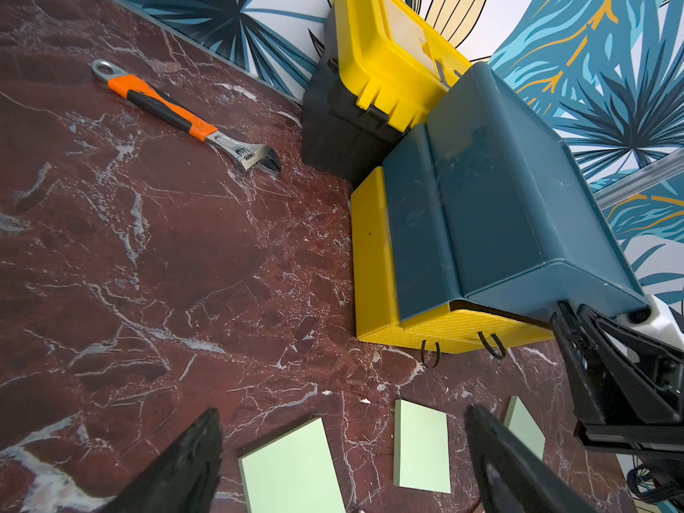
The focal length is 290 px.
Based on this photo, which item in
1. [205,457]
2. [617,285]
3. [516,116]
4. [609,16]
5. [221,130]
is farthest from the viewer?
[609,16]

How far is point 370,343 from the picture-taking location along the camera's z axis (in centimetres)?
35.7

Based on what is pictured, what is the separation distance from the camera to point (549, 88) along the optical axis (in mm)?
511

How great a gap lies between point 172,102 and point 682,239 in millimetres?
978

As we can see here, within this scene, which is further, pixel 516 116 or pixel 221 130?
pixel 221 130

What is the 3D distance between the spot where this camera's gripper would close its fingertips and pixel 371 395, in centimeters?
25.6

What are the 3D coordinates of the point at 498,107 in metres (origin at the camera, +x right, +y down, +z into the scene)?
(0.139, -0.124, 0.253)

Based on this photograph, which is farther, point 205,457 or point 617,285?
point 617,285

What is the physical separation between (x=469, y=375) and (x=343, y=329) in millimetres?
230

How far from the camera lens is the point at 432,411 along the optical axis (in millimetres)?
357

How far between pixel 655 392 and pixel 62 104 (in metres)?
0.529

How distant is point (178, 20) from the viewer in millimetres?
394

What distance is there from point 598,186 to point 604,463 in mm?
588

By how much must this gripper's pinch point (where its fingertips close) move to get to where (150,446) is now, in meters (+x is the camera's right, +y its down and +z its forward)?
(-0.140, 0.079, 0.115)

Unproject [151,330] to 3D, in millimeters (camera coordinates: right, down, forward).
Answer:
(-157, 57, 238)

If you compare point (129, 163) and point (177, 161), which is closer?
point (129, 163)

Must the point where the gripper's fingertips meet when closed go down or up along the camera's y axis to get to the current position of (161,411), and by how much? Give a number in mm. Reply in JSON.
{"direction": "down", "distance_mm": 61}

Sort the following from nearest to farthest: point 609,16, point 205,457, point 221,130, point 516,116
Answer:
point 205,457 → point 516,116 → point 221,130 → point 609,16

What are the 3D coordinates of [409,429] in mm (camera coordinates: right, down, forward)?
(77, 185, 328)

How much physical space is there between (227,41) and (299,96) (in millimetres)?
124

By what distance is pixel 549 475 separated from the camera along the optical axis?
6.4 centimetres

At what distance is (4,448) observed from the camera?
0.175 meters

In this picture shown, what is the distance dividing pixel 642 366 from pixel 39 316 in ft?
1.493

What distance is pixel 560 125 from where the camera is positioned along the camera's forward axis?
57.4 centimetres

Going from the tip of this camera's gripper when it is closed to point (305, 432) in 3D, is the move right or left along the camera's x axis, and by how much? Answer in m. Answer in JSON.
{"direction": "left", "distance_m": 0.035}

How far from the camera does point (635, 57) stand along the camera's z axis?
18.54 inches

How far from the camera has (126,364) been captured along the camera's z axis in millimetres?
221
